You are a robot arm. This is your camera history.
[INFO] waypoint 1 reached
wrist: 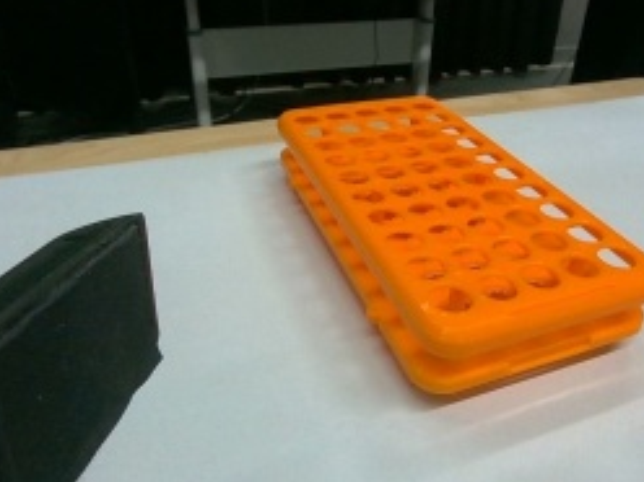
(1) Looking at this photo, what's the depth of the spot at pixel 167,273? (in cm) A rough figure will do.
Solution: 33
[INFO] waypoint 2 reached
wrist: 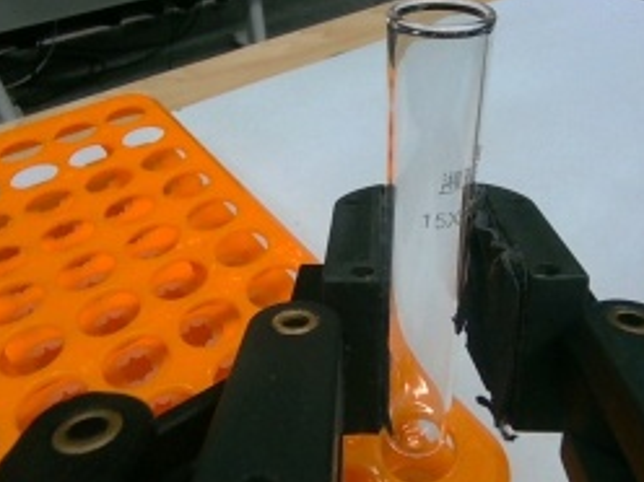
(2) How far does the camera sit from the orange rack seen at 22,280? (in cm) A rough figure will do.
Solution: 19
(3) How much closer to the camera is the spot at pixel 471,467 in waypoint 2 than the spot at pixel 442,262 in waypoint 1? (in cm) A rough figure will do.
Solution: 12
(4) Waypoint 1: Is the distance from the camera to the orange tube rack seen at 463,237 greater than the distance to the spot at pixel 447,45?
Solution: No.
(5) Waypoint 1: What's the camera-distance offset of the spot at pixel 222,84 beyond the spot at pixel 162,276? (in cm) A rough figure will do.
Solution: 189
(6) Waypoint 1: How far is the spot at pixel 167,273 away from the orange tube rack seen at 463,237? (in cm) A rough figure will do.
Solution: 17
